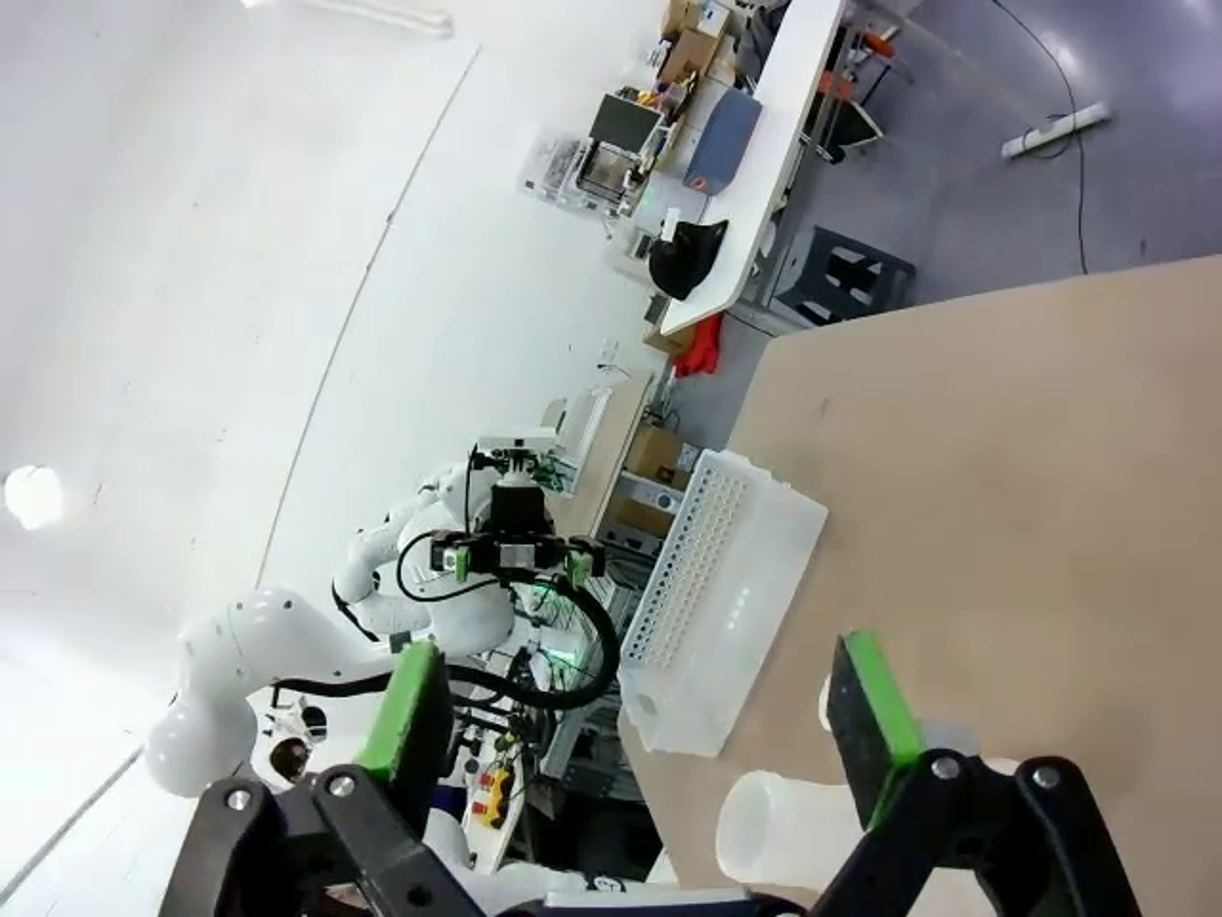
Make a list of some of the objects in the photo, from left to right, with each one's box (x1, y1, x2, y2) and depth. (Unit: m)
white plastic basket: [619, 451, 827, 757], 0.604 m
black cap: [649, 222, 729, 300], 1.485 m
white desk: [663, 0, 846, 334], 1.417 m
red cloth: [674, 313, 724, 378], 4.419 m
blue box: [684, 88, 762, 195], 1.578 m
white plastic cup: [716, 772, 863, 890], 0.236 m
dark gray plastic stool: [777, 227, 916, 325], 2.260 m

